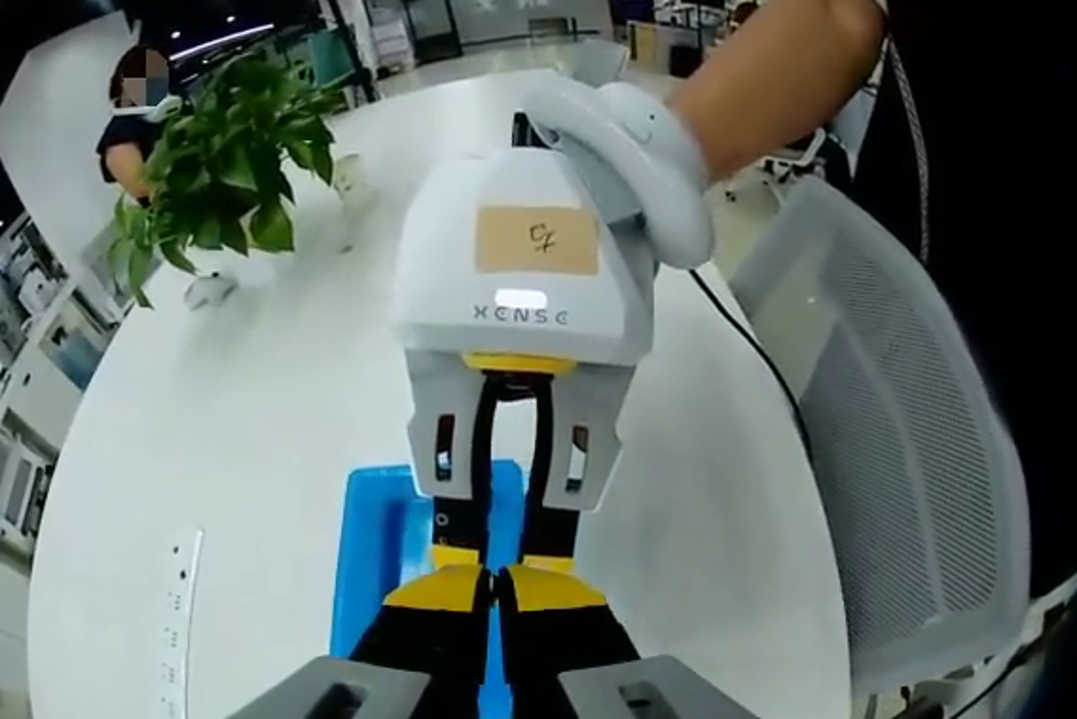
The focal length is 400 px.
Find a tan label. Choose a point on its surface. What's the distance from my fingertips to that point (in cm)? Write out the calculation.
Where the fingertips would meet: pixel (503, 573), depth ≈ 11.6 cm
Tan label: pixel (518, 239), depth ≈ 8.1 cm
Forward = object depth - fingertip depth = 8.1 - 11.6 = -3.5 cm
Right of the fingertips ≈ 0.2 cm
Down from the fingertips ≈ -8.9 cm
Distance = sqrt(forward^2 + right^2 + down^2) = sqrt((-3.5)^2 + 0.2^2 + (-8.9)^2) = 9.6 cm
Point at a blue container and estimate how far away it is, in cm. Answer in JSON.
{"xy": [389, 516], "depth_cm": 29.3}
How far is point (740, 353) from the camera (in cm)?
32.6
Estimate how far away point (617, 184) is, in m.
0.084
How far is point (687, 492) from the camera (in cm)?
26.7
